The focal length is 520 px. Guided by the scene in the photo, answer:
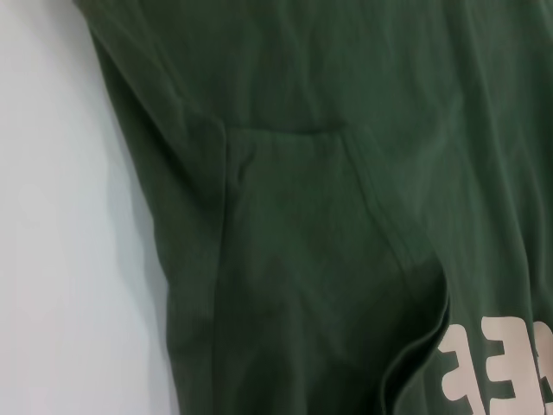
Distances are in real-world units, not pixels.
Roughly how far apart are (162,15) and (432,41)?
7.15 inches

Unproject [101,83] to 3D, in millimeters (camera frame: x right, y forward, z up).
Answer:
(-60, 187, 45)

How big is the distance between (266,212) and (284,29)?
96 millimetres

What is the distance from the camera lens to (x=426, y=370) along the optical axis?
0.774ft

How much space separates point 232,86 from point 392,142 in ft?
0.305

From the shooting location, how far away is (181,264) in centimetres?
17.4

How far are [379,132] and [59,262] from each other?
0.164m

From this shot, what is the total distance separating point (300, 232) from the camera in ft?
0.680

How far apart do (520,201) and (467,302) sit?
0.088 meters

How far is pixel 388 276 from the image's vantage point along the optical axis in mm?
236

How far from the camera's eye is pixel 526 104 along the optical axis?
1.181 ft

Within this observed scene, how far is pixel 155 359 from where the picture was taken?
0.567ft

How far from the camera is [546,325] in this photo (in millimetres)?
294

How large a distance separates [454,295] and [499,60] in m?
0.181

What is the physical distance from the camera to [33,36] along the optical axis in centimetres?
17.6

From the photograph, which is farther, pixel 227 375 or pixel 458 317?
pixel 458 317

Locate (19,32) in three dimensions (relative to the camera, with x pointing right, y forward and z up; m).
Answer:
(-0.082, 0.173, 0.058)

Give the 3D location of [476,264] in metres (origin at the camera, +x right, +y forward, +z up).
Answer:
(0.110, 0.283, -0.028)

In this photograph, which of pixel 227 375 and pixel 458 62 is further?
pixel 458 62

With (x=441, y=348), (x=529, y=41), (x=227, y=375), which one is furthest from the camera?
(x=529, y=41)

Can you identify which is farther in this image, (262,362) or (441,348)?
(441,348)

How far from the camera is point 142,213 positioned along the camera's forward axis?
0.183 meters

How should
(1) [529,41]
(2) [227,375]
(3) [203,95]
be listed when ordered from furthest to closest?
(1) [529,41] > (3) [203,95] > (2) [227,375]
